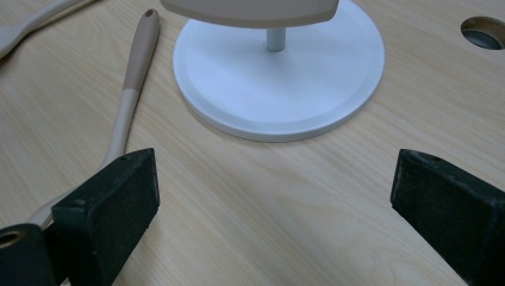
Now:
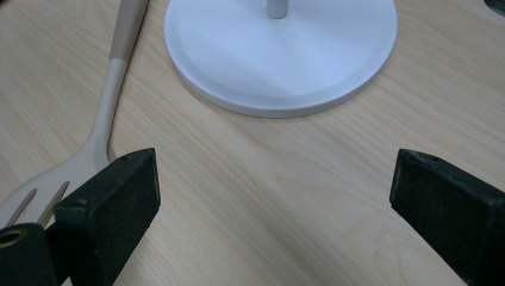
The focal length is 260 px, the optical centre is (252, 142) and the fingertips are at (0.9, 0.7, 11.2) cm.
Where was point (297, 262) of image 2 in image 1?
[298, 278]
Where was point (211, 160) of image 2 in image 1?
[216, 182]
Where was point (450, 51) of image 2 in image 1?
[434, 79]
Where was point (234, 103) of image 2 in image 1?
[236, 128]
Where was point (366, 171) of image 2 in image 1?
[360, 190]
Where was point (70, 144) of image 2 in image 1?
[86, 168]
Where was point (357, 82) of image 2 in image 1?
[350, 108]
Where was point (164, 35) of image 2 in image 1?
[173, 66]
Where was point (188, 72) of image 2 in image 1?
[195, 100]
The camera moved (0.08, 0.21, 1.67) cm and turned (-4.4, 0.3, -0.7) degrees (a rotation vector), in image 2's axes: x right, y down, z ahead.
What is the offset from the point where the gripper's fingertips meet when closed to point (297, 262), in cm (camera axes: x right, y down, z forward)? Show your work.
Same point in image 1: (298, 278)
Lens distortion: small
Without the rotation = (298, 278) rotated by (4.4, -0.3, 0.7) degrees = (293, 254)
Disparity in y = 254 - 262 = -8 px, too small to triangulate
Depth by eye ≈ 16.5 cm
Right of the camera = (x - centre x) × depth / focal length = (297 - 252) × 16.5 / 260 = 2.9 cm
Down from the camera = (y - centre y) × depth / focal length = (262 - 142) × 16.5 / 260 = 7.6 cm
From the fingertips = (right, down, depth) - fingertips = (2.9, 7.6, 16.5) - (0.9, 0.7, 11.2) = (2.0, 6.9, 5.3) cm
Between the fingers? no
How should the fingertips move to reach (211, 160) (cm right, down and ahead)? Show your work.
Same point in image 1: (216, 182)
Lens distortion: small
Without the rotation = (216, 182) rotated by (4.4, -0.3, 0.7) degrees = (215, 161)
Disparity in x = 215 - 211 = 4 px, too small to triangulate
Depth by eye ≈ 19.5 cm
Right of the camera = (x - centre x) × depth / focal length = (211 - 252) × 19.5 / 260 = -3.1 cm
Down from the camera = (y - centre y) × depth / focal length = (160 - 142) × 19.5 / 260 = 1.4 cm
From the fingertips = (right, down, depth) - fingertips = (-3.1, 1.4, 19.5) - (0.9, 0.7, 11.2) = (-4.0, 0.7, 8.3) cm
Between the fingers? no
